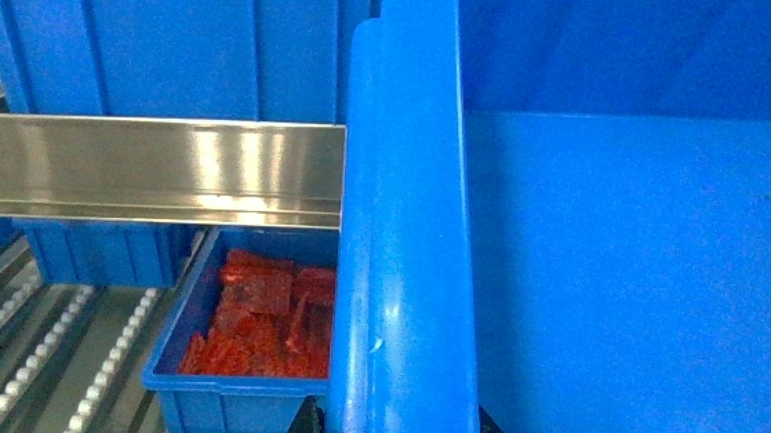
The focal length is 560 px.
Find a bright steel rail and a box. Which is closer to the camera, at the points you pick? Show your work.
Bright steel rail: at (116, 170), depth ≈ 48.6 cm
Box: at (406, 306), depth ≈ 8.0 cm
Depths: 8.0 < 48.6
Closer: box
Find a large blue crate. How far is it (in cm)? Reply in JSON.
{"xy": [166, 24], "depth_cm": 44.8}
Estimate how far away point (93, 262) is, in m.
0.947
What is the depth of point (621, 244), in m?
0.267
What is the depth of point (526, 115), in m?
0.282
